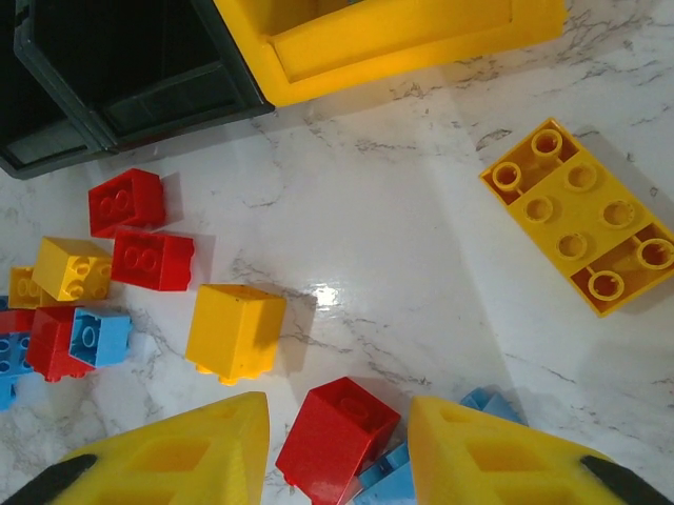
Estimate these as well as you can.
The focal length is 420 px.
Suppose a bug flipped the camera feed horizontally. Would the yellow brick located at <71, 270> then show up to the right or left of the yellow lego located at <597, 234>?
right
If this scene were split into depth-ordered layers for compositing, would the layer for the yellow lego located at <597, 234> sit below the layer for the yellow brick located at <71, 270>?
no
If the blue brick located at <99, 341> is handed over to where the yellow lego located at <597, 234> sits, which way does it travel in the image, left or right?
right
